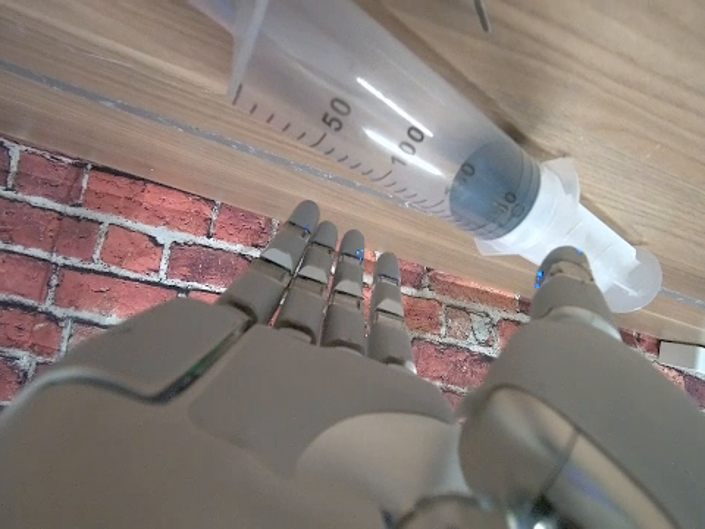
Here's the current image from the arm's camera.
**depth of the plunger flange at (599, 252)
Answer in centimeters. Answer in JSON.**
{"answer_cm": 22.0}

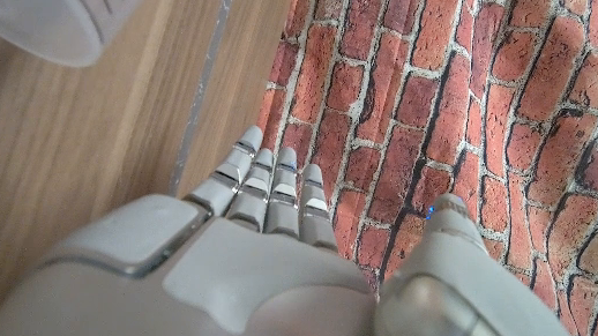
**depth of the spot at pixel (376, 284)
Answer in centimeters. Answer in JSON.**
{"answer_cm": 54.4}

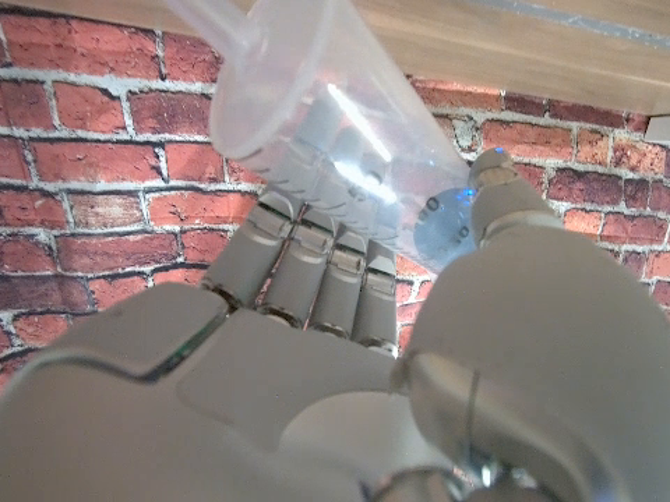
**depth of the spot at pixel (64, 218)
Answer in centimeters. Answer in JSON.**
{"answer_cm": 52.6}

